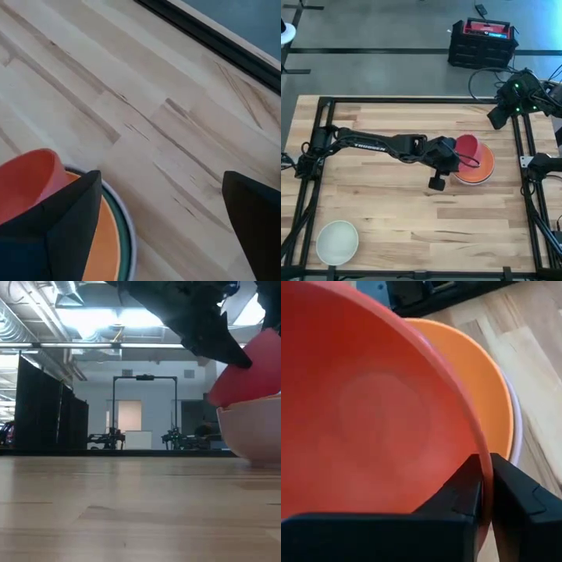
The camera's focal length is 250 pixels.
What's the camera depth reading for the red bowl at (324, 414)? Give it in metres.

0.143 m.

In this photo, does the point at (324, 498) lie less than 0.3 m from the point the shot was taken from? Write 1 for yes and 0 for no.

1

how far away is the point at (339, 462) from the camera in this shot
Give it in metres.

0.148 m.

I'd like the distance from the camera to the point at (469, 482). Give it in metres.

0.074 m.

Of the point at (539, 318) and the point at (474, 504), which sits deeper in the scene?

The point at (539, 318).

